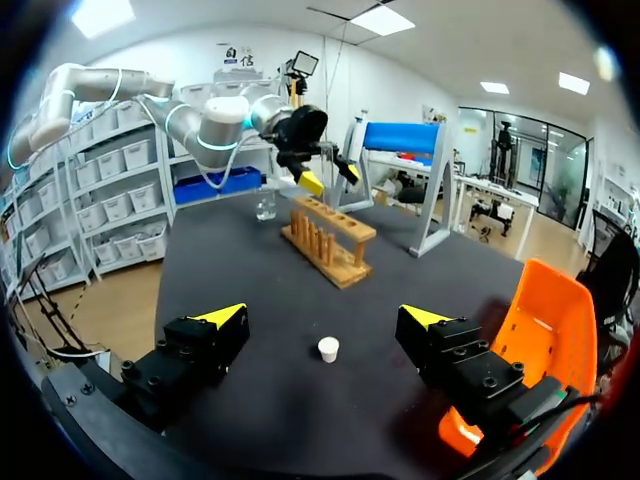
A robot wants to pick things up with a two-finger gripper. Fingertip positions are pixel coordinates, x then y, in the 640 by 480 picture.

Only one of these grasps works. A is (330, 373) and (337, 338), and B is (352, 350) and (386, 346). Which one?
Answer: A

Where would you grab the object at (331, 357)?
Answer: [[310, 354], [346, 353]]

